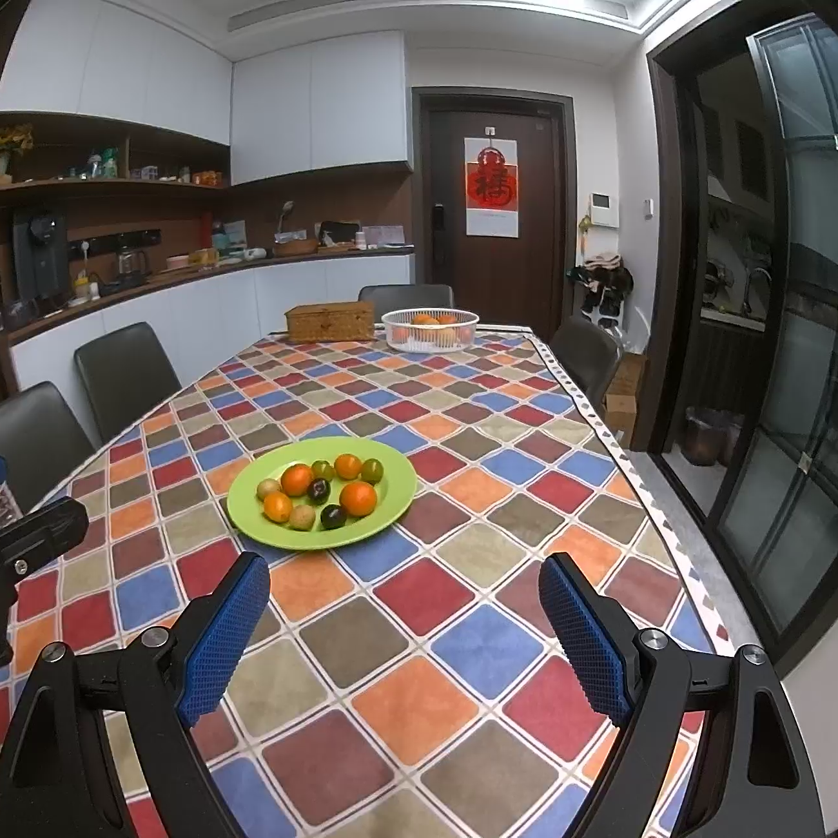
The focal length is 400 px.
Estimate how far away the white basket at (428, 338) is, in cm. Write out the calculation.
Physical size ≈ 22.9 cm
Edge pixels: (385, 329), (475, 332)
Apparent size = √((475 - 385)² + (332 - 329)²) = 90 px
Distance from the camera = focal length × physical size / apparent size = 400 × 22.9 / 90 = 101.8 cm
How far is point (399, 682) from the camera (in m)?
0.253
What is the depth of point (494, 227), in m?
2.203
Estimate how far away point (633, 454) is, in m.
1.957
